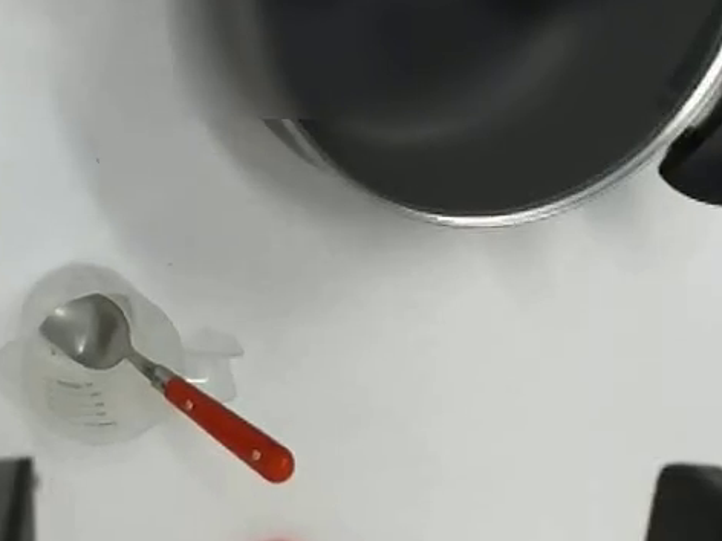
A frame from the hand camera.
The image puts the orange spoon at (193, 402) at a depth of 0.55 meters.
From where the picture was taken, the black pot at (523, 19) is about 0.66 meters away.
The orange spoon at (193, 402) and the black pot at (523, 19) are 0.28 meters apart.
